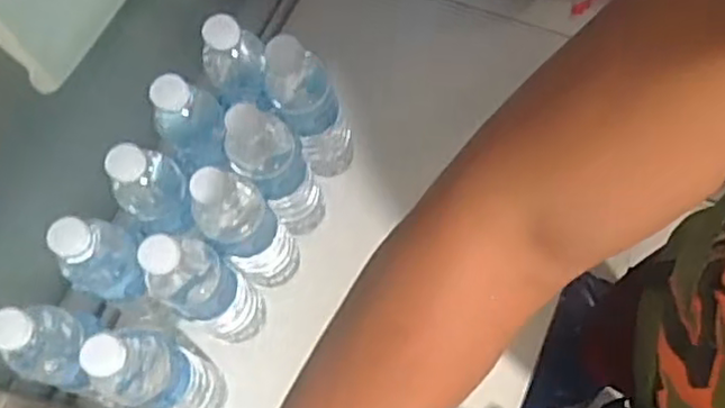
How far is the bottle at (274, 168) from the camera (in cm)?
71.8
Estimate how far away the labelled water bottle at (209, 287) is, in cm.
67.6
